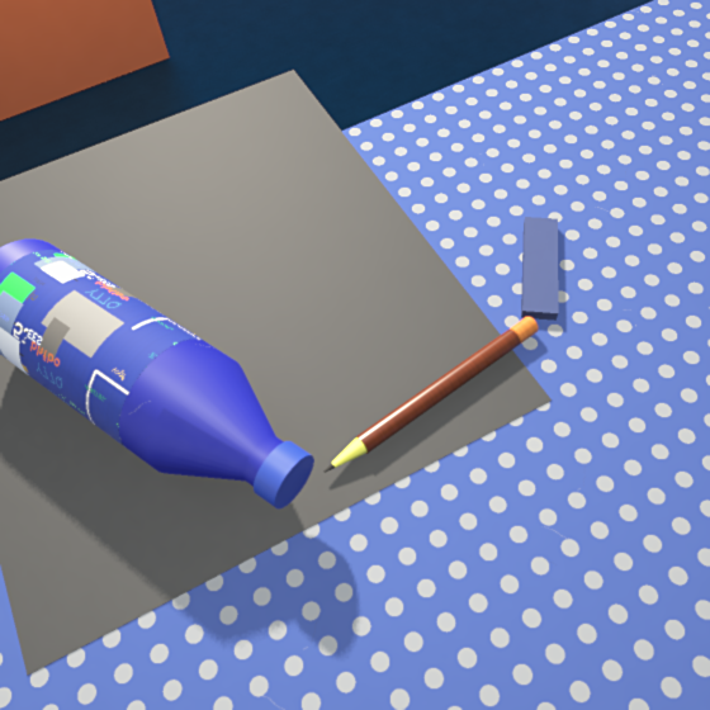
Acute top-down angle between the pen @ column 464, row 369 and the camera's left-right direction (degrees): 37
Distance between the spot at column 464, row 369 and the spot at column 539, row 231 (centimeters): 11.6
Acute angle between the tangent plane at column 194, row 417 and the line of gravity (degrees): 59
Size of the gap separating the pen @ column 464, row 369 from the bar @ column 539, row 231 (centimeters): 0.5
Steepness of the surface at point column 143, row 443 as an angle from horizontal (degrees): 63
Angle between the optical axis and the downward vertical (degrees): 32
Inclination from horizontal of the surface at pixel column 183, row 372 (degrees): 9
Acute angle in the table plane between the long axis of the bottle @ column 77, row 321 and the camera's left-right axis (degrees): 36
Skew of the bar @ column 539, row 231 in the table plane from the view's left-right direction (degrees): 82
